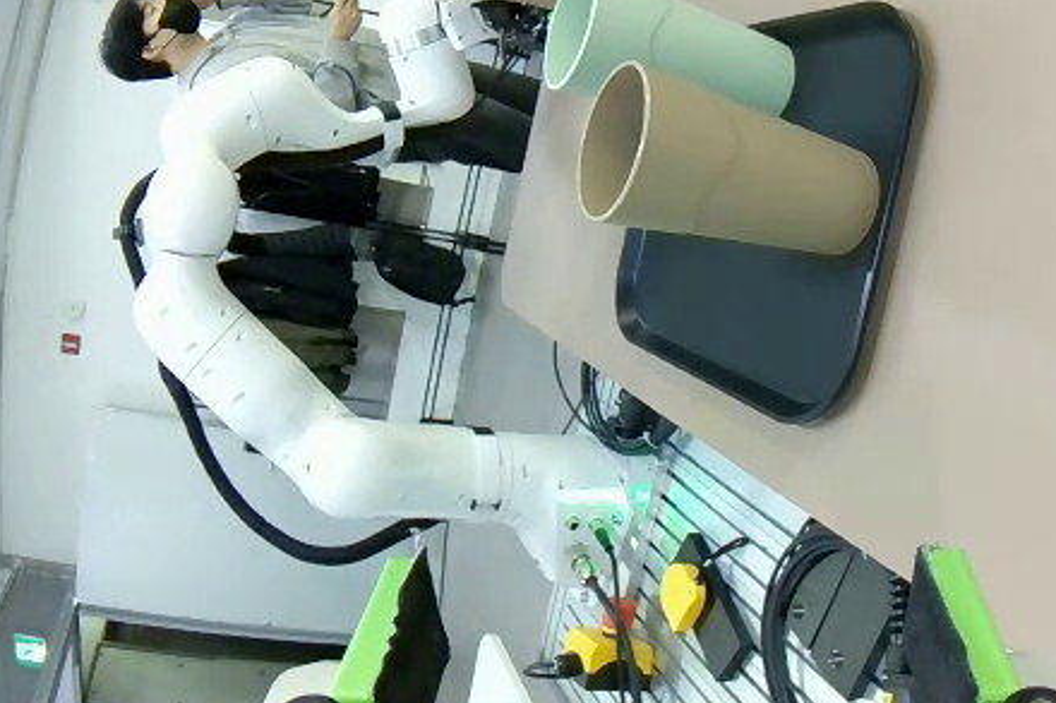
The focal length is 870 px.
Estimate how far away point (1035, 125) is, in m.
0.393
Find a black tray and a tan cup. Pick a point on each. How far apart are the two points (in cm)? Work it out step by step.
Black tray: at (762, 320), depth ≈ 58.6 cm
Tan cup: at (682, 159), depth ≈ 42.3 cm
Offset in the image plane ≈ 9.7 cm
Depth offset = 58.6 − 42.3 = 16.3 cm
Straight-line distance = √(offset in the image plane² + depth offset²) = √(9.7² + 16.3²) = 19.0 cm
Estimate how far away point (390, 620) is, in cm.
11.4
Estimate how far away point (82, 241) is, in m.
3.556
